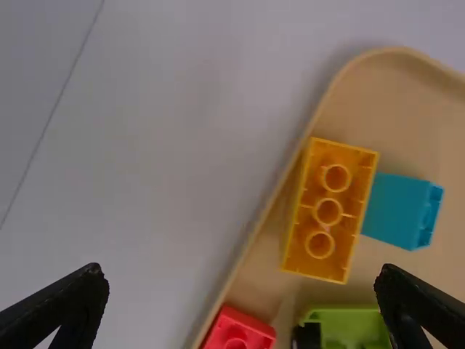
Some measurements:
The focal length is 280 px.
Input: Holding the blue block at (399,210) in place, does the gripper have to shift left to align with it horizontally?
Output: no
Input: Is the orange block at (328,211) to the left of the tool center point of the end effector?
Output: no
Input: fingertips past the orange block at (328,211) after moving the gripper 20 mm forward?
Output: no
